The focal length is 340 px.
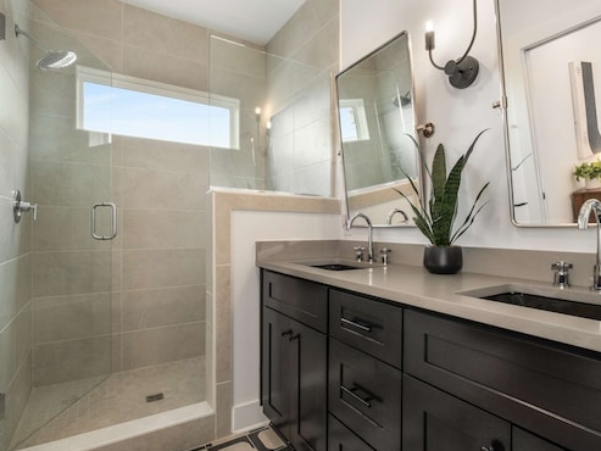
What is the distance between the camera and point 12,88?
1.81m

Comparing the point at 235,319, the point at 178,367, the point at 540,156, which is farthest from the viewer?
the point at 178,367

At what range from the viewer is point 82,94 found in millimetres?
2314

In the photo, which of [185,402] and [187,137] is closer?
[185,402]

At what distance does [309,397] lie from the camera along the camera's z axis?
1.38 metres

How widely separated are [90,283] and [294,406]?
169cm

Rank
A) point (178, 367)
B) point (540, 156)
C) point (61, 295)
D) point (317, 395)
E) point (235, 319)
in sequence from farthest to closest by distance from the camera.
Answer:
1. point (178, 367)
2. point (61, 295)
3. point (235, 319)
4. point (317, 395)
5. point (540, 156)

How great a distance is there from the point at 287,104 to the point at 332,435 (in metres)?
2.06

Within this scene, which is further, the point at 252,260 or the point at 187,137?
the point at 187,137

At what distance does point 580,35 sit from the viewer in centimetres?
99

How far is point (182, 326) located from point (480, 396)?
2564mm

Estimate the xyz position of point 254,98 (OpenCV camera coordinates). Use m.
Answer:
(-0.29, -0.84, 2.27)

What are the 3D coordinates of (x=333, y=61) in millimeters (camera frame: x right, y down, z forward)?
(232, -1108, 2276)

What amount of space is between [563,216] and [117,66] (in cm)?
304

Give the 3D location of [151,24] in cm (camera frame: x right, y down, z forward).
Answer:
(-116, -159, 281)

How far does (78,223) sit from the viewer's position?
2.31 metres

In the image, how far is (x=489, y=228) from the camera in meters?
1.27

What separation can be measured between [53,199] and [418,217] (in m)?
2.15

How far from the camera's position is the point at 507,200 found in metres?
1.21

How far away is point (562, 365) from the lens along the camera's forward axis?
566mm

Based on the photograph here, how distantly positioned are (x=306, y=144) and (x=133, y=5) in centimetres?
176

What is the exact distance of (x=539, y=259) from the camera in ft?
3.56
